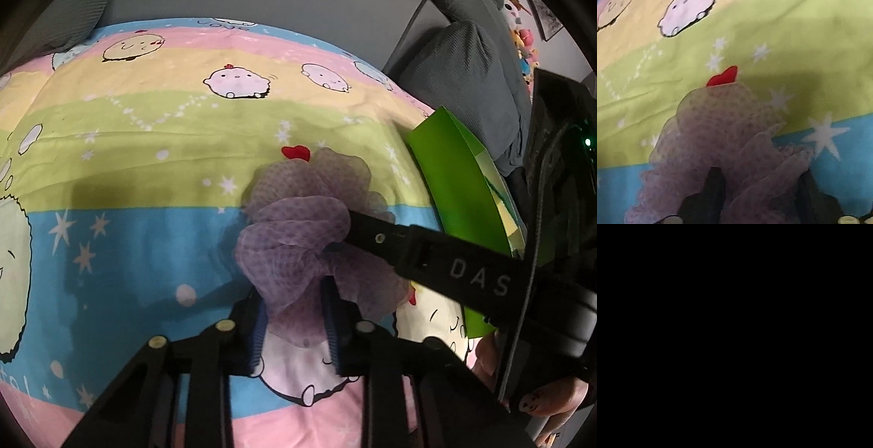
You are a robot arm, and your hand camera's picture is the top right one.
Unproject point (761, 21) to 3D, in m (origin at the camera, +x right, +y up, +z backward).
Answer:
(0.019, 0.066, -0.177)

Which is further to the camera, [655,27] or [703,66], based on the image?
[655,27]

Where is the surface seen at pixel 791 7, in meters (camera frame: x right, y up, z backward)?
(0.039, 0.075, -0.168)

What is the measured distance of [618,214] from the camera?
180 mm

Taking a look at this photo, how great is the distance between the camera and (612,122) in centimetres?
21.9

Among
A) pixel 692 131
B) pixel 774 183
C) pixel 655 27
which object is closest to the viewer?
pixel 774 183

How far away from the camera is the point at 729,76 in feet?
0.560

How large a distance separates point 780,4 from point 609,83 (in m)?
0.190

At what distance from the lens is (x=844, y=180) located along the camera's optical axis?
0.382ft

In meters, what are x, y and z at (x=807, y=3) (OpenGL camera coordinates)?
(0.050, 0.077, -0.163)

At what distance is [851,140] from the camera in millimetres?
122

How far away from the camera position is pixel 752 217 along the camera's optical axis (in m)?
0.108

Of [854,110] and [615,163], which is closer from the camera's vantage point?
[854,110]

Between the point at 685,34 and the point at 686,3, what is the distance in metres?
0.045

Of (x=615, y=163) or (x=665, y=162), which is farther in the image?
(x=615, y=163)

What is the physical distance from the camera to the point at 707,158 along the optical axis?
123 mm

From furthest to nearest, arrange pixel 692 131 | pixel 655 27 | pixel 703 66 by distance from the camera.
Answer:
pixel 655 27, pixel 703 66, pixel 692 131

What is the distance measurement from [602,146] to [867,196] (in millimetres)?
216

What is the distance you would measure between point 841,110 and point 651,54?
0.176m

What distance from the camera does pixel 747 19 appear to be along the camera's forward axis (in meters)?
0.185

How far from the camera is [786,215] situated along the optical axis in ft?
0.357

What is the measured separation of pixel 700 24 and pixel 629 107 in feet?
0.311

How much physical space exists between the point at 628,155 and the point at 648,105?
4.4 centimetres
